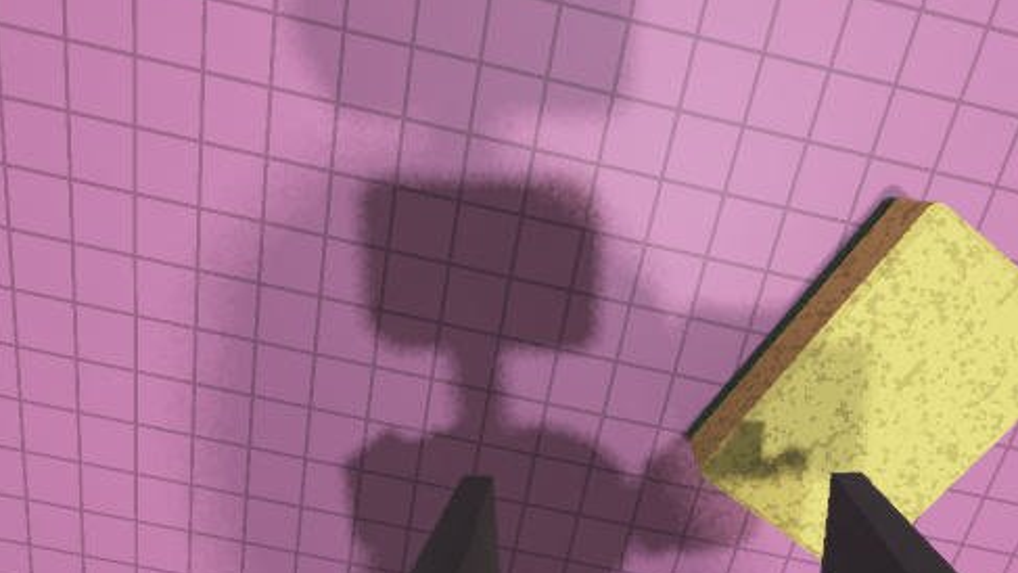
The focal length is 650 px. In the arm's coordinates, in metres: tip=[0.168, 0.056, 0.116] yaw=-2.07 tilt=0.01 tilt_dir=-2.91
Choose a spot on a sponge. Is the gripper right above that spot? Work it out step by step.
Sponge: pixel (887, 373)
Going straight down, the gripper lands at: (637, 393)
Error right in the image ≈ 0.062 m
Error up in the image ≈ 0.014 m
Image right, in the arm's axes = (cos(yaw), sin(yaw)) = (cos(-2.07), sin(-2.07)) = (-0.479, -0.878)
Image up, in the arm's axes = (-sin(yaw), cos(yaw)) = (0.878, -0.479)
Move = error right × image right + error up × image up = 0.062 × (-0.479, -0.878) + 0.014 × (0.878, -0.479) = (-0.017, -0.061) m
New position = tip + move = (0.168, 0.056) + (-0.017, -0.061) = (0.151, -0.005) m
Length of the move = √((-0.017)² + (-0.061)²) = 0.063 m
Lined up (within 0.02 m)? 0.063 ≥ 0.02, so no
